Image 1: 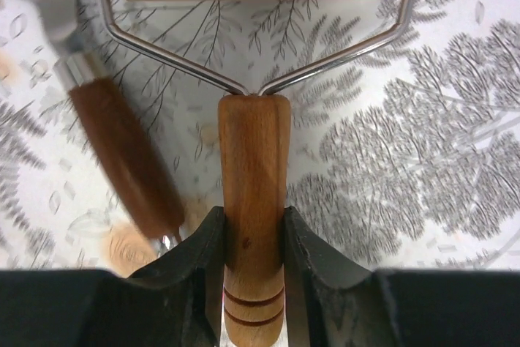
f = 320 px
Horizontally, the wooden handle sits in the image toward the left.
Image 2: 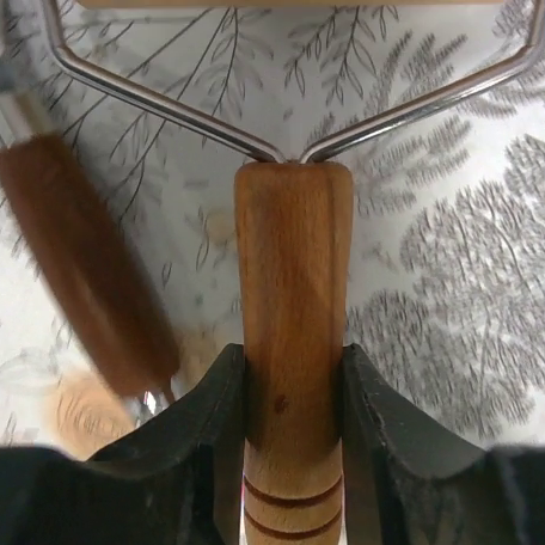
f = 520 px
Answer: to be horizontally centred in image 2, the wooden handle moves right.
